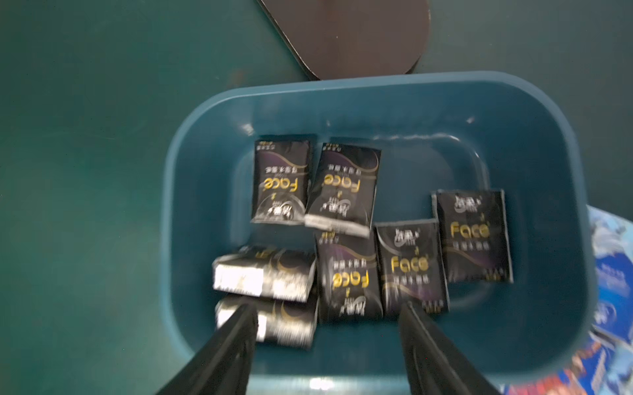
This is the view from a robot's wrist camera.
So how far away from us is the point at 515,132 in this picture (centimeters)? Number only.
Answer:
16.1
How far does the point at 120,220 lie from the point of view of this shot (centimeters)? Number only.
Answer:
21.0
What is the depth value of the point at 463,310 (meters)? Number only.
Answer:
0.172
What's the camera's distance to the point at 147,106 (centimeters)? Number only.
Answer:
22.1
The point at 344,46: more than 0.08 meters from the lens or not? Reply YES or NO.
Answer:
YES.
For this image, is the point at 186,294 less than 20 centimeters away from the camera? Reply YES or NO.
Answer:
YES.
